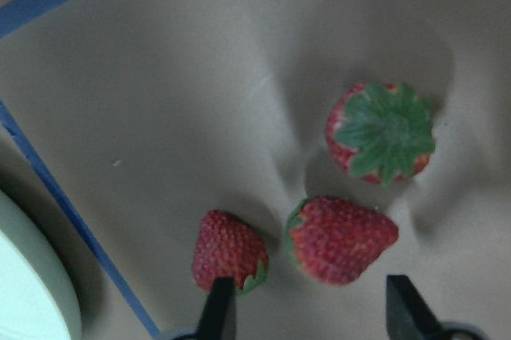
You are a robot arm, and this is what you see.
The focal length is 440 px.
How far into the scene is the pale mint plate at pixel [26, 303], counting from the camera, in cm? I'd say 27.4 cm.
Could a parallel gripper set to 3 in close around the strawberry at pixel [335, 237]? yes
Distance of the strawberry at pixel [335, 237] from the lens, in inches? It's about 5.7 in away.
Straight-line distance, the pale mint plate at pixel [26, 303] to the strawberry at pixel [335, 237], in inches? Close to 9.1 in.
